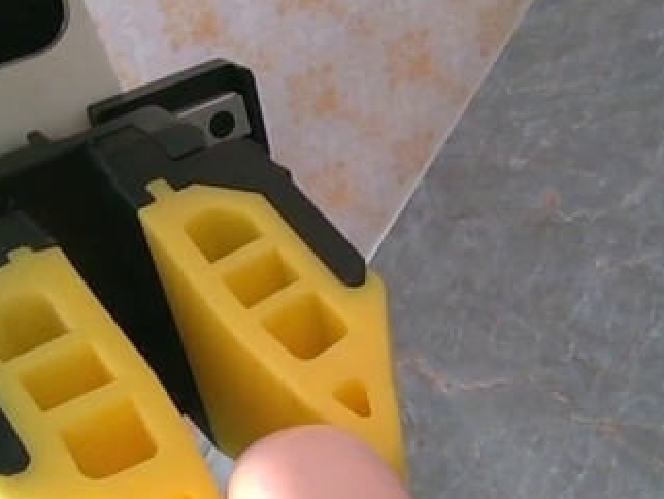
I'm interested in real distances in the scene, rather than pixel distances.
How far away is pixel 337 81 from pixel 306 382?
0.655m

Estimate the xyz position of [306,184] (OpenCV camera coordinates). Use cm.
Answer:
(-2.4, -6.1, 77.9)

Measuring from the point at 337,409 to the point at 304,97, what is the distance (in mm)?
654

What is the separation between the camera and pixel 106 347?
0.117 m

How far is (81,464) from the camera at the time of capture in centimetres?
10.9

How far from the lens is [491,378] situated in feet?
1.711

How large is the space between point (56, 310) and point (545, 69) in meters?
0.562

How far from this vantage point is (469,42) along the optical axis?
2.509 feet

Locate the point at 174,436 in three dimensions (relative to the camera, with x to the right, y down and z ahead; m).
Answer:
(-0.021, 0.025, 0.109)

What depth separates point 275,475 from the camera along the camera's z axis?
9.4 cm

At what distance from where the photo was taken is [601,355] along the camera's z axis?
0.451 m

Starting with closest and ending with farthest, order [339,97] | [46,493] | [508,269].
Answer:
[46,493] < [508,269] < [339,97]

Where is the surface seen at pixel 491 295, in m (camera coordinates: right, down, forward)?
(0.112, 0.033, 0.558)

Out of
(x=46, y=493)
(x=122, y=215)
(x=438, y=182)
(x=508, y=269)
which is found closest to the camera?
(x=46, y=493)

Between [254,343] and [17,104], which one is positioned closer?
[254,343]

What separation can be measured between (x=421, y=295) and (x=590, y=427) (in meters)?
0.220

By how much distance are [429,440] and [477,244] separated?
15.0 centimetres

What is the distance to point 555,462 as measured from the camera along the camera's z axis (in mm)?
445

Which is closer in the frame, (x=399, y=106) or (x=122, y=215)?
(x=122, y=215)

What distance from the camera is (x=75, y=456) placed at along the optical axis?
0.109m

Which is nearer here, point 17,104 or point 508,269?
point 17,104

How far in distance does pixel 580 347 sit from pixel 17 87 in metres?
0.389

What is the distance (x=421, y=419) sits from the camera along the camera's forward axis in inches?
22.27
